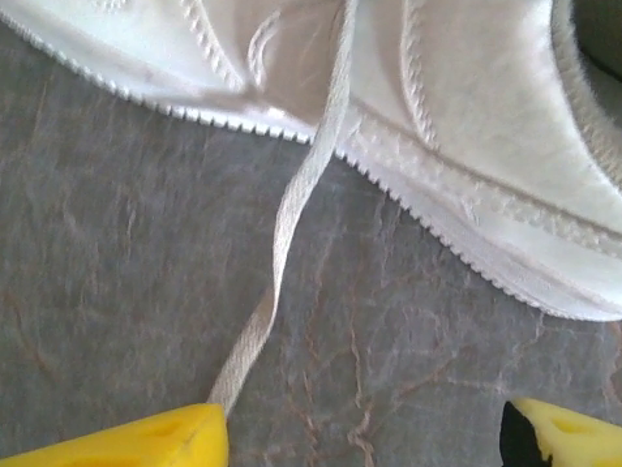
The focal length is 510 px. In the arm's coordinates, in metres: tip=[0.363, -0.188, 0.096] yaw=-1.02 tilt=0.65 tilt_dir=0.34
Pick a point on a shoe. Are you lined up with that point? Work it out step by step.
Shoe: pixel (563, 105)
Going straight down, the gripper lands at: (326, 383)
Offset right in the image ≈ 0.035 m
Offset up in the image ≈ 0.056 m
Image right, in the arm's axes = (cos(yaw), sin(yaw)) = (cos(-1.02), sin(-1.02)) = (0.523, -0.852)
Image up, in the arm's axes = (-sin(yaw), cos(yaw)) = (0.852, 0.523)
Move = offset right × image right + offset up × image up = 0.035 × (0.523, -0.852) + 0.056 × (0.852, 0.523) = (0.066, -0.001) m
New position = tip + move = (0.363, -0.188) + (0.066, -0.001) = (0.429, -0.189) m
Length of the move = √(0.066² + (-0.001)²) = 0.066 m
Lined up (within 0.02 m)? 0.066 ≥ 0.02, so no
